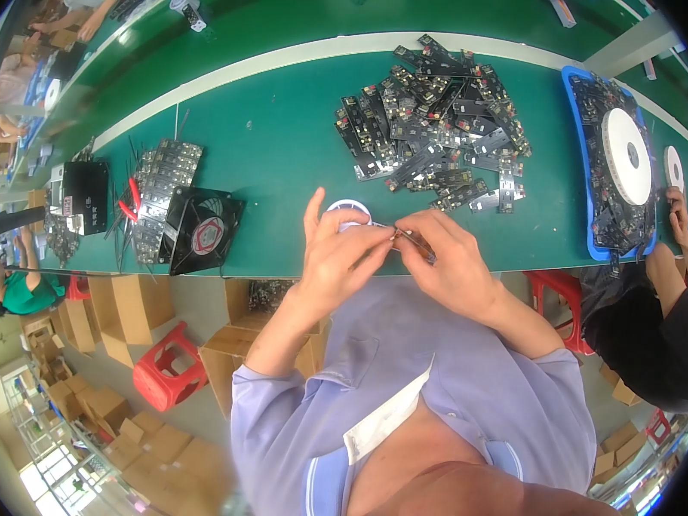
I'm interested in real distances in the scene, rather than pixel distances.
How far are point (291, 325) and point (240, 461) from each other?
0.194m

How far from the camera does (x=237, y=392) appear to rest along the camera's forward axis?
34.3 centimetres

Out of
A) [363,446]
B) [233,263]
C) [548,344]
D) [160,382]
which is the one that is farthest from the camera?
[160,382]

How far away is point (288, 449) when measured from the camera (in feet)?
0.746

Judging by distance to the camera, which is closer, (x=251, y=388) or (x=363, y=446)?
(x=363, y=446)

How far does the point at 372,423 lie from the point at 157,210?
467 millimetres

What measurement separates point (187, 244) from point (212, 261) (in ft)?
0.225

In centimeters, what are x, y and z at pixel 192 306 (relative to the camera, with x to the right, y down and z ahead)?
(-90.7, 29.9, 138.7)

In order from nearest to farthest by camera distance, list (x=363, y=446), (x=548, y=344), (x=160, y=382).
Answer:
(x=363, y=446) → (x=548, y=344) → (x=160, y=382)

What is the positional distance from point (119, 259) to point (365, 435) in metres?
0.644

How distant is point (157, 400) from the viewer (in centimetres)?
102.6

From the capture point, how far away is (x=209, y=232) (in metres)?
0.341

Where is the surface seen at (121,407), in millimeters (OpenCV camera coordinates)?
(-2307, 1600, 1680)

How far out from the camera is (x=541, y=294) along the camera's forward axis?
935 mm

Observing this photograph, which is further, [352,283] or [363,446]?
[352,283]

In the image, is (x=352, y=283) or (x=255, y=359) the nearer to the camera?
(x=352, y=283)

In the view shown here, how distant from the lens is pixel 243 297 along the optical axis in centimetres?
111.1

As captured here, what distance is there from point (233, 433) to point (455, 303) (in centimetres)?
32.9

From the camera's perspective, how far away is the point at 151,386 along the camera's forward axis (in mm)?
1030

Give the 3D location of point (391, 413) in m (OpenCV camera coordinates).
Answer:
(0.048, 0.151, 0.223)

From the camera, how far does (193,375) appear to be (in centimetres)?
130.5

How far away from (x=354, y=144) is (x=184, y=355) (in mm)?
2105

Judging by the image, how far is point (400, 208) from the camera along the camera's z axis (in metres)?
0.362
